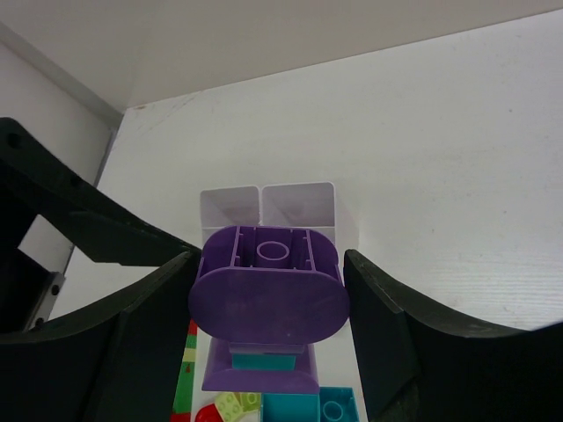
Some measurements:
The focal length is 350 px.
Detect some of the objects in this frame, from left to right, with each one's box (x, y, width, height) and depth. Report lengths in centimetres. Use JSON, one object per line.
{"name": "white divided box", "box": [201, 182, 158, 75], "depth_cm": 45.8}
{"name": "teal toy block", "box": [232, 353, 64, 18], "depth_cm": 17.3}
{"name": "green toy block", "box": [240, 392, 20, 21], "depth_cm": 44.9}

